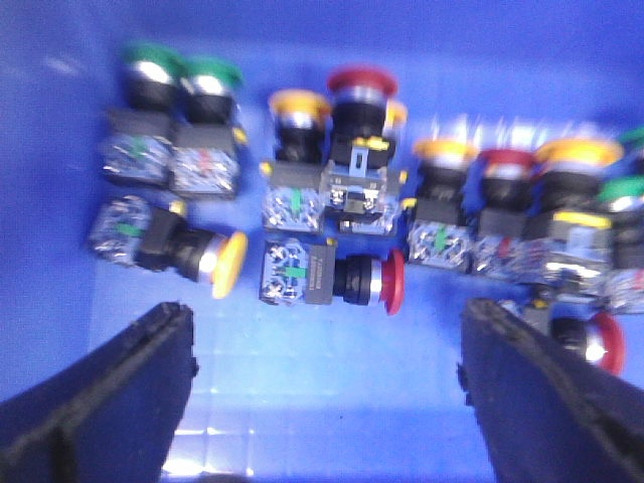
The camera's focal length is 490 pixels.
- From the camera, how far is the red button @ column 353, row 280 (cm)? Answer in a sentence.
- From the lens, the red button @ column 353, row 280 is about 26.0 cm away.
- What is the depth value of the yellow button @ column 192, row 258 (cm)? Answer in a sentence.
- The range from the camera to the yellow button @ column 192, row 258 is 24.9 cm.
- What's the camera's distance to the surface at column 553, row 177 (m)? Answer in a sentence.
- From the lens, the surface at column 553, row 177 is about 0.256 m away.
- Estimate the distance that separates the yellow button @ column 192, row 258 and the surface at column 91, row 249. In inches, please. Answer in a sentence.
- The straight-line distance between the yellow button @ column 192, row 258 and the surface at column 91, row 249 is 2.0 in.
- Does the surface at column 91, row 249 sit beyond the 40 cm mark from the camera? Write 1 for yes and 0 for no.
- 0
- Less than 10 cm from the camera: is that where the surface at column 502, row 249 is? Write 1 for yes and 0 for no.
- 0
